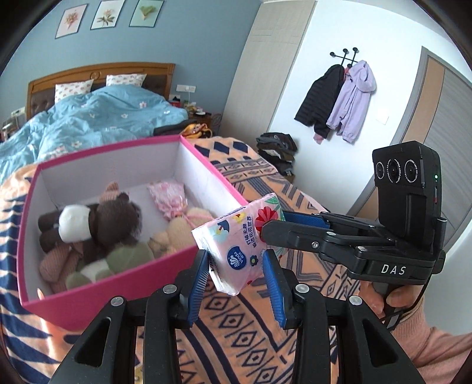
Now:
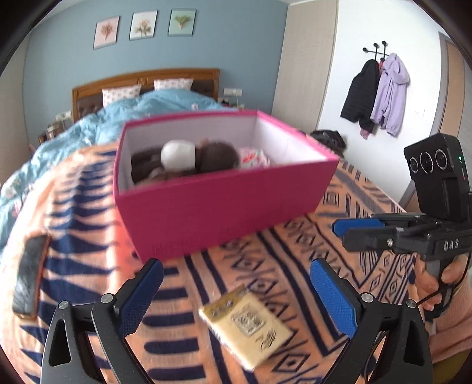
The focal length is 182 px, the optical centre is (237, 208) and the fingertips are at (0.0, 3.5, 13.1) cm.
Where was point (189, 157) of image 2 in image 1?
[83, 229]
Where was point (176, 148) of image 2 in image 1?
[69, 219]
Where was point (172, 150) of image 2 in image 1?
[66, 222]
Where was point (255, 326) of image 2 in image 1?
out of view
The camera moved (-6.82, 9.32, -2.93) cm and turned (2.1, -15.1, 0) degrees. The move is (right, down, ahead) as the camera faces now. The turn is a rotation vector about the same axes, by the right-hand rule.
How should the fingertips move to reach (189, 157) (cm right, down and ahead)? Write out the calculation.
Same point in image 1: (83, 229)
Lens distortion: too large to triangulate
Depth ≈ 21.8 cm
Right of the camera ≈ -6.0 cm
Down from the camera ≈ -6.4 cm
Offset = (right, down, depth) - fingertips = (-6.0, -6.4, 21.8) - (0.0, 3.5, 13.1) = (-6.0, -9.9, 8.7) cm
Would closing now pinch that exact spot? no
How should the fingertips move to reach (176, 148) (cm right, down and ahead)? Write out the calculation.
Same point in image 1: (69, 219)
Lens distortion: too large to triangulate
Depth ≈ 21.1 cm
Right of the camera ≈ -7.6 cm
Down from the camera ≈ -7.6 cm
Offset = (right, down, depth) - fingertips = (-7.6, -7.6, 21.1) - (0.0, 3.5, 13.1) = (-7.6, -11.1, 8.0) cm
Would closing now pinch that exact spot? no
